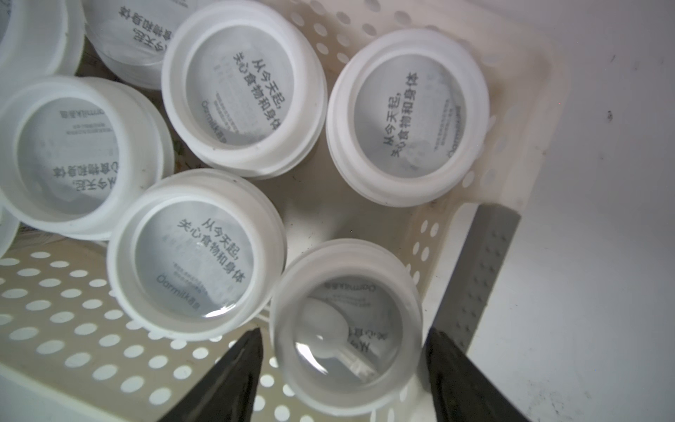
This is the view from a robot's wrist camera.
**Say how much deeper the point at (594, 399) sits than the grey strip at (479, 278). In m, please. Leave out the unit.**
0.087

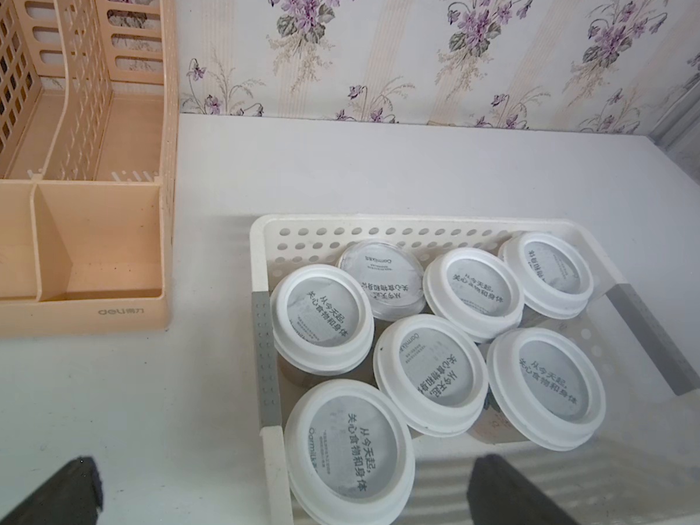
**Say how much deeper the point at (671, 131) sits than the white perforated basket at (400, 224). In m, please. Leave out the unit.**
0.445

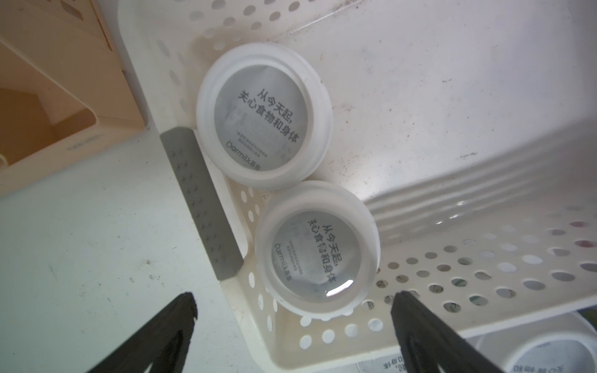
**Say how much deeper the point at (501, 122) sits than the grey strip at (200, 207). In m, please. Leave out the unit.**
0.056

